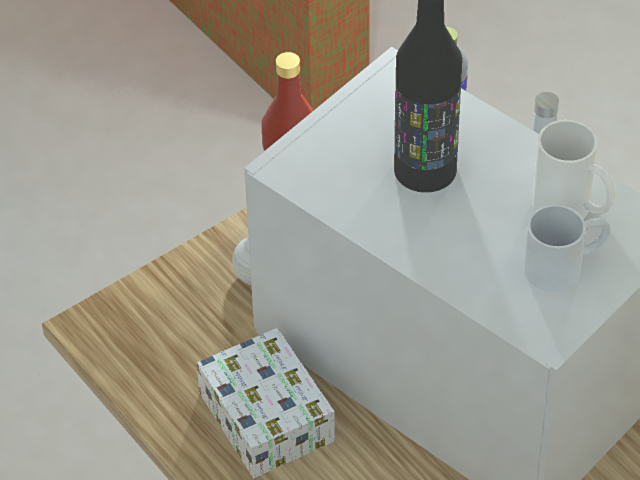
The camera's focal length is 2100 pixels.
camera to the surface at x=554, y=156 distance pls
8.1 feet
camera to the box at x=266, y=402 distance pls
8.6 feet
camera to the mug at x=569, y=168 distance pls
7.9 feet
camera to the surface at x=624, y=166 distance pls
13.9 feet
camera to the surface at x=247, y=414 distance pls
8.5 feet
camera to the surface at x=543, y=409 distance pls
7.9 feet
